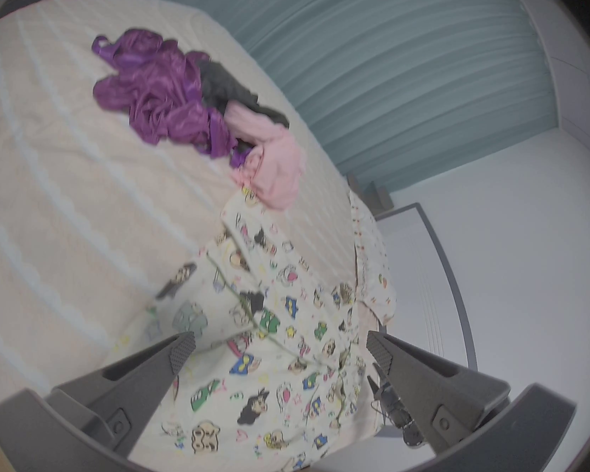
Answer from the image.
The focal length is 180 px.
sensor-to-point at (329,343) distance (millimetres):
403
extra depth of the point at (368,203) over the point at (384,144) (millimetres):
253
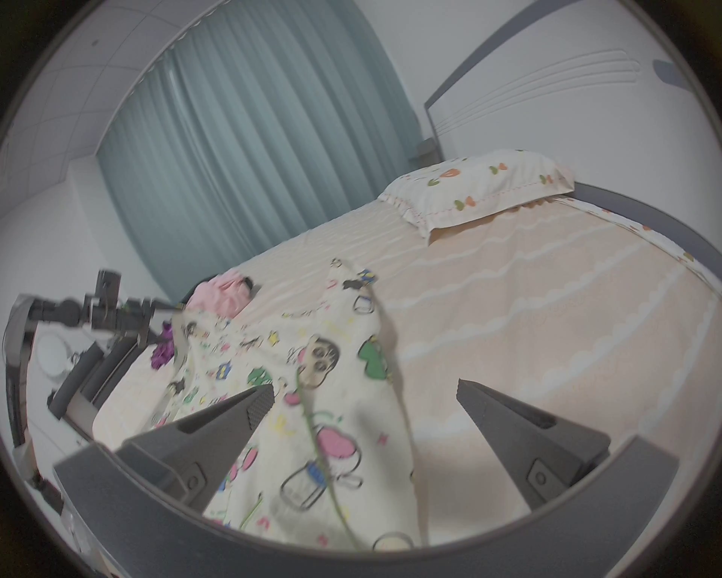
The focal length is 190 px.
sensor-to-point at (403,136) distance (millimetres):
1209
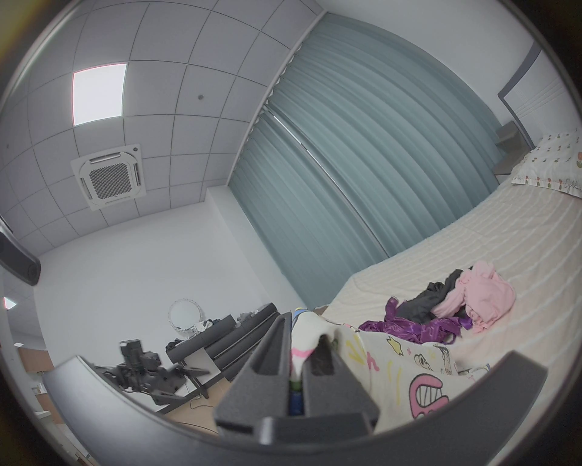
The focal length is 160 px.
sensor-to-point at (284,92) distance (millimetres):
1613
